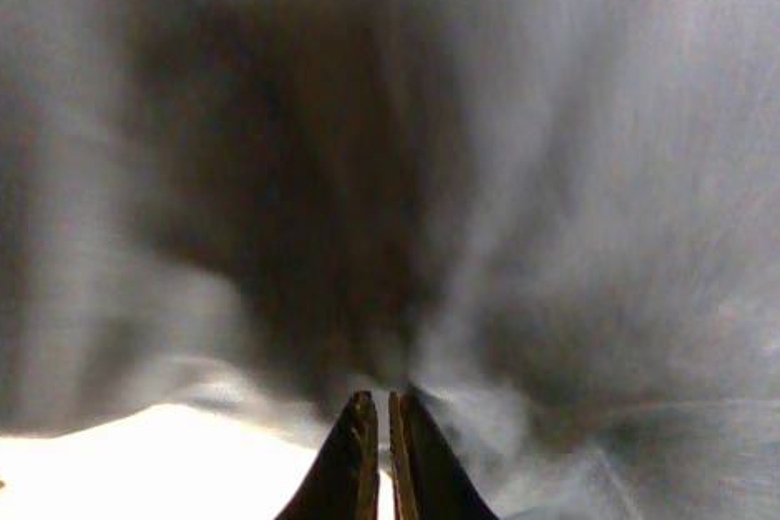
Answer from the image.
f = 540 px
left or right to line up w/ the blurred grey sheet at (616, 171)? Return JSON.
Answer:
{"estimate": "right"}
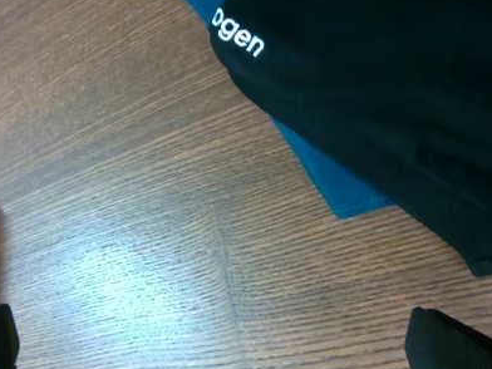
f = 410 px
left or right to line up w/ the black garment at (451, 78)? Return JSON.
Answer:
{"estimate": "right"}
